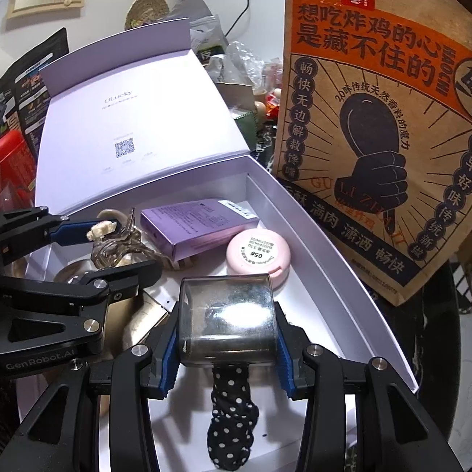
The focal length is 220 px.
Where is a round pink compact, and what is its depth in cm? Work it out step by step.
Pixel: (259, 260)
Opposite edges: (228, 243), (289, 267)
Size in the image = sqrt((289 - 228)^2 + (267 - 243)^2) = 66 px
True size: about 4.9 cm
Depth = focal length * true size / size in the image = 220 * 4.9 / 66 = 16.3 cm
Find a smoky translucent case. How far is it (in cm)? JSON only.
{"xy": [228, 320], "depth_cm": 9.3}
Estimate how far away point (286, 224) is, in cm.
16.6
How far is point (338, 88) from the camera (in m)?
0.095
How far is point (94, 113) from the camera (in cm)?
18.7
